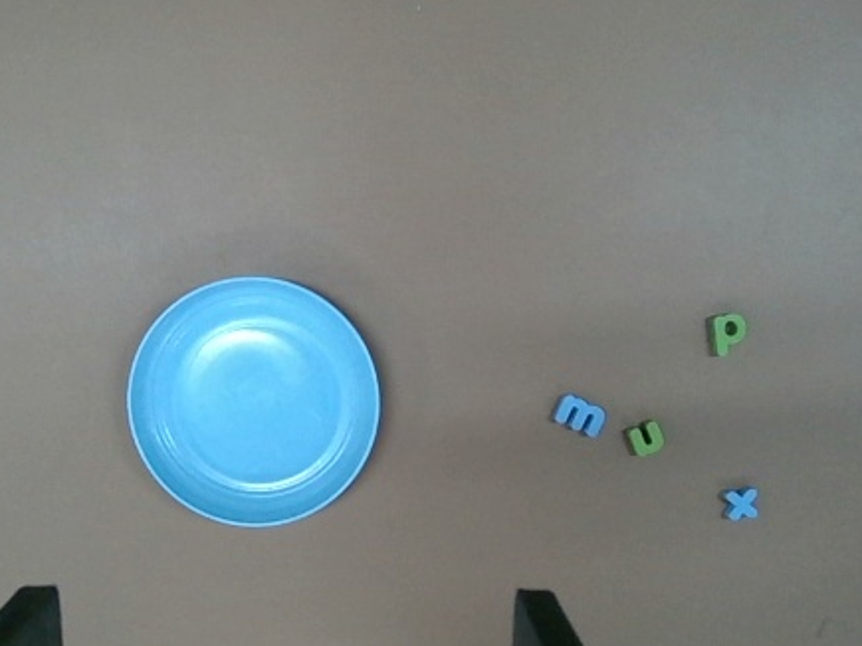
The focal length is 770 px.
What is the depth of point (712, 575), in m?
0.63
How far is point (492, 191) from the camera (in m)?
0.61
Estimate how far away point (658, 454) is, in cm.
62.0
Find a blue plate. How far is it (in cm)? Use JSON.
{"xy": [254, 401], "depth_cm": 62.4}
